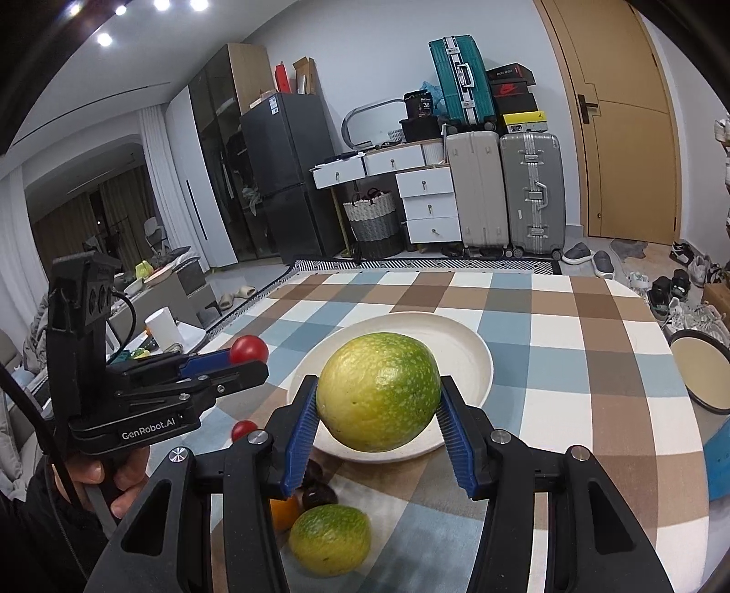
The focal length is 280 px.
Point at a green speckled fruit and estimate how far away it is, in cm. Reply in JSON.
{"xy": [378, 390], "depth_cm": 9.5}
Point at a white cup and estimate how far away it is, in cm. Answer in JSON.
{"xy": [163, 328], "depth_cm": 66.3}
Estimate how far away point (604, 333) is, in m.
0.266
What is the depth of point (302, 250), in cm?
290.2
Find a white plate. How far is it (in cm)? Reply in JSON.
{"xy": [462, 355], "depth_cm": 29.4}
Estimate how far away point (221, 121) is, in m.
2.533
